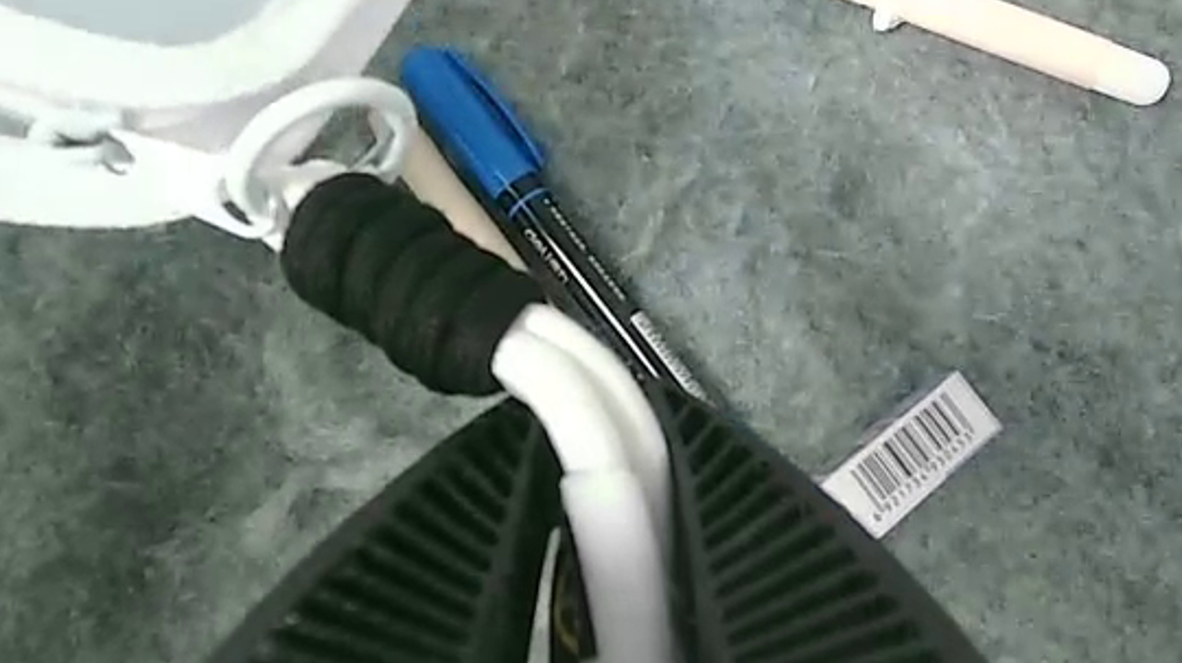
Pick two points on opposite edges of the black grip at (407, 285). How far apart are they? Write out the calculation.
True size ≈ 1.7 cm
Endpoints: (368, 342), (450, 225)
Size in the image = √((450 - 368)² + (342 - 225)²) = 143 px
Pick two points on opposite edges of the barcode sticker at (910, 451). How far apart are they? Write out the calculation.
True size ≈ 1.5 cm
Endpoints: (887, 425), (939, 484)
Size in the image = √((939 - 887)² + (484 - 425)²) = 79 px
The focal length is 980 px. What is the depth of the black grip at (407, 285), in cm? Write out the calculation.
Depth = focal length × true size / size in the image = 980 × 1.7 / 143 = 11.7 cm
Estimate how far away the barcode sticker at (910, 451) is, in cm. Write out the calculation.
Depth = focal length × true size / size in the image = 980 × 1.5 / 79 = 18.6 cm
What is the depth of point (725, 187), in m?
0.232
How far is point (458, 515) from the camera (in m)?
0.101
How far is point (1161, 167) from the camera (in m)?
0.232
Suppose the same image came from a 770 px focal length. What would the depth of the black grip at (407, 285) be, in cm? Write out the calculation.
Depth = focal length × true size / size in the image = 770 × 1.7 / 143 = 9.2 cm
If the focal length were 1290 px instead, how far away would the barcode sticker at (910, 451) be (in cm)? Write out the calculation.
Depth = focal length × true size / size in the image = 1290 × 1.5 / 79 = 24.5 cm
